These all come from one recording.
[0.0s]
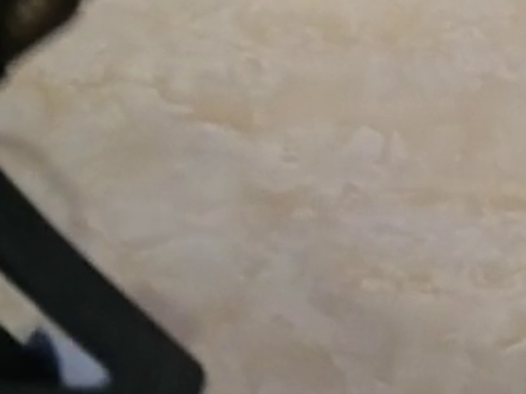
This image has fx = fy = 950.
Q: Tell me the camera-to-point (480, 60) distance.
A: 39.7 centimeters
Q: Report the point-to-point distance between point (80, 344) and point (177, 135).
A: 22.9 centimeters
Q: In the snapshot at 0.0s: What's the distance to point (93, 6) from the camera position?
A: 40.5 centimeters
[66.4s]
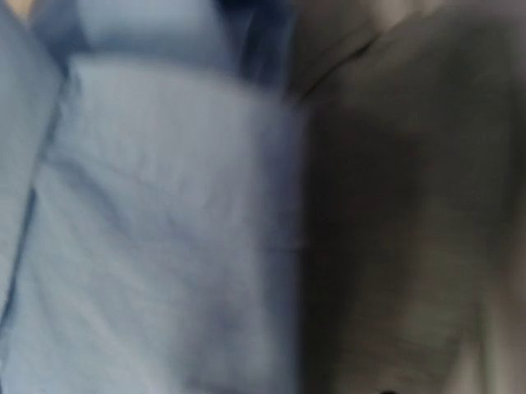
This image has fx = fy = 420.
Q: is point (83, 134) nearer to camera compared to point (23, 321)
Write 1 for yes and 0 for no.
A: 1
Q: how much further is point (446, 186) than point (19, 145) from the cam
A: 2.9 centimeters
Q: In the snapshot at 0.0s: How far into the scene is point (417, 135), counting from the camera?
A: 37.0 centimeters
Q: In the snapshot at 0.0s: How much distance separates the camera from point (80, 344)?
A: 14.1 centimeters
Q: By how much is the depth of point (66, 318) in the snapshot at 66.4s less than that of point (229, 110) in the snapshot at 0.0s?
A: 24.9 centimeters
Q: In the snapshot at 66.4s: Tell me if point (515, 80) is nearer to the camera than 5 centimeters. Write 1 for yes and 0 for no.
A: 0
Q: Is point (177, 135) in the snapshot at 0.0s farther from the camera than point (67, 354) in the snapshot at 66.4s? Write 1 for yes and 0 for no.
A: 1
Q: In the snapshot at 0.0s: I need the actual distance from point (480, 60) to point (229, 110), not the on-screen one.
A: 11.2 centimeters
